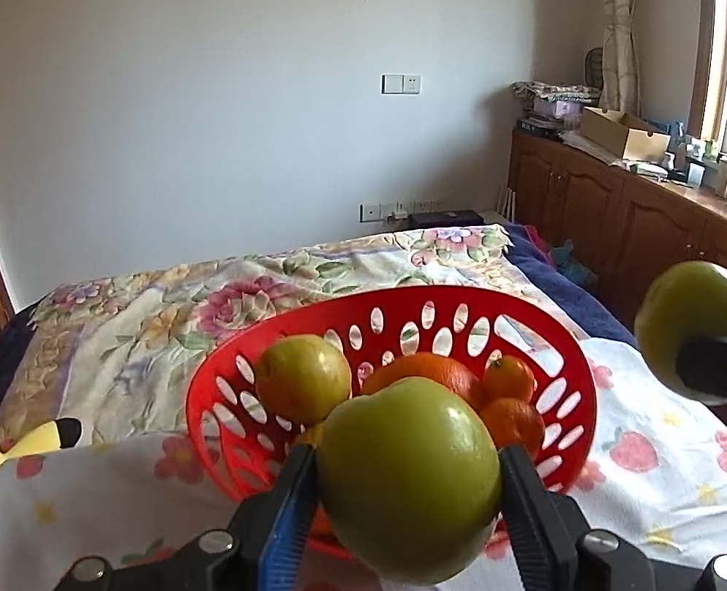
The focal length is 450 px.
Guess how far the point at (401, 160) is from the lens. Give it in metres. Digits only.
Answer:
2.01
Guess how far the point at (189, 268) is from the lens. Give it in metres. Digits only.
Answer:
1.22
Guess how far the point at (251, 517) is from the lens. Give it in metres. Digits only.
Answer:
0.08
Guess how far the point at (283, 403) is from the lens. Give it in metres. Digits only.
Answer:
0.27
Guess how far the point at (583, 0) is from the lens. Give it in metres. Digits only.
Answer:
1.73
